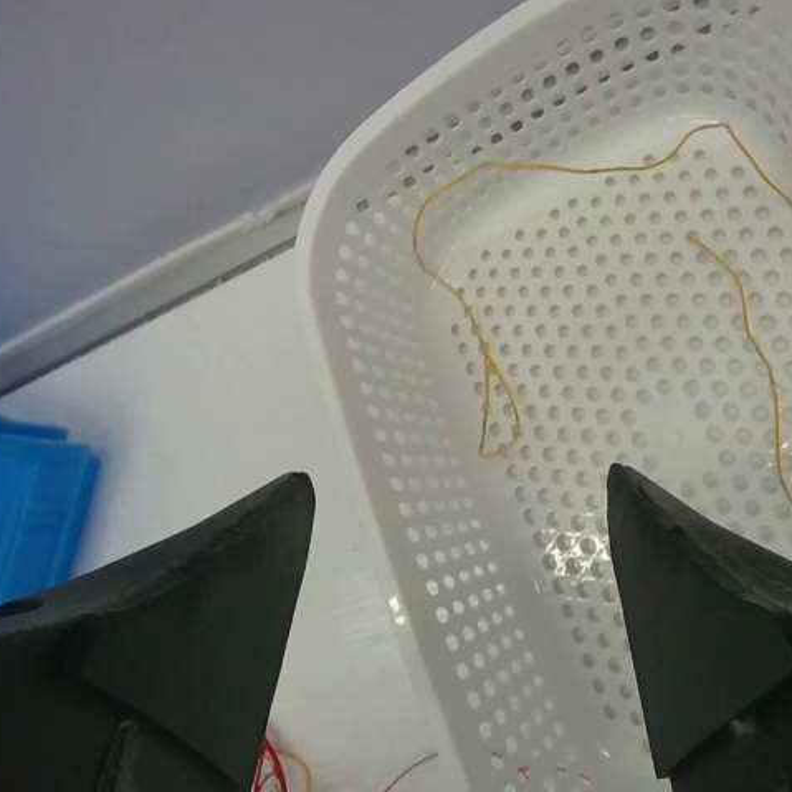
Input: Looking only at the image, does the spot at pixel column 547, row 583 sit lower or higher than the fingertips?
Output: The spot at pixel column 547, row 583 is lower in the image.
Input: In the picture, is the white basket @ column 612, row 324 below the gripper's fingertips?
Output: No.
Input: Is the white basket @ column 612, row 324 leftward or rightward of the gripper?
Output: My answer: right.
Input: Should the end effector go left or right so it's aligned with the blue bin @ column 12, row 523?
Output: Left!
